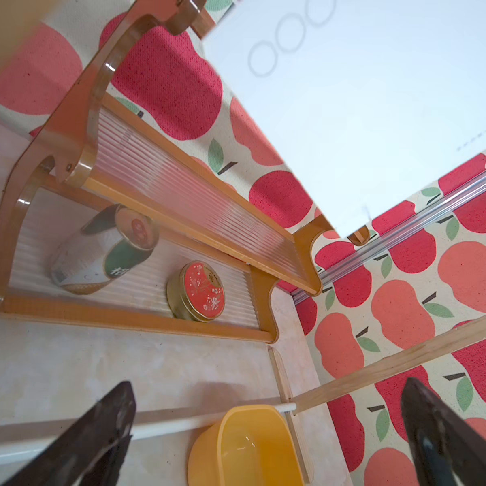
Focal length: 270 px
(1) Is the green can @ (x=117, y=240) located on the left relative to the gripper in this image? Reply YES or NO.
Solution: YES
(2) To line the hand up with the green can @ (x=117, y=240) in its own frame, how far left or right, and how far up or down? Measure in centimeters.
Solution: left: 14 centimeters, then down: 3 centimeters
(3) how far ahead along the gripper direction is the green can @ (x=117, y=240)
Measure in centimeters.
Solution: around 17 centimeters
